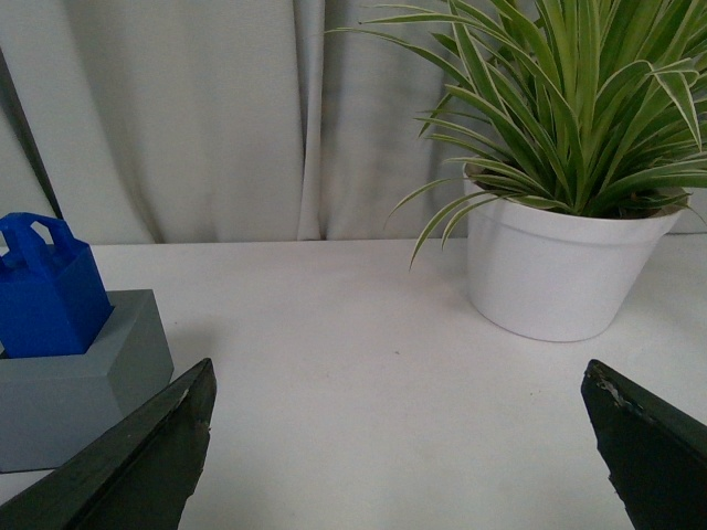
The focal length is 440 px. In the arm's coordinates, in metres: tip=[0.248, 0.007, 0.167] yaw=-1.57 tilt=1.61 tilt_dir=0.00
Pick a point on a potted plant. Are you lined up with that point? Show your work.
Potted plant: at (563, 260)
Going straight down, the gripper lands: below the picture
Offset right in the picture ≈ 0.157 m
Offset up in the picture ≈ 0.234 m
Picture right, in the arm's axes = (cos(yaw), sin(yaw)) = (cos(-1.57), sin(-1.57)) = (0.001, -1.000)
Picture up, in the arm's axes = (-sin(yaw), cos(yaw)) = (1.000, 0.001)
Move = offset right × picture right + offset up × picture up = 0.157 × (0.001, -1.000) + 0.234 × (1.000, 0.001) = (0.234, -0.157) m
New position = tip + move = (0.248, 0.007) + (0.234, -0.157) = (0.482, -0.150) m
Length of the move = √(0.234² + (-0.157)²) = 0.282 m
Lined up (within 0.02 m)? 0.282 ≥ 0.02, so no
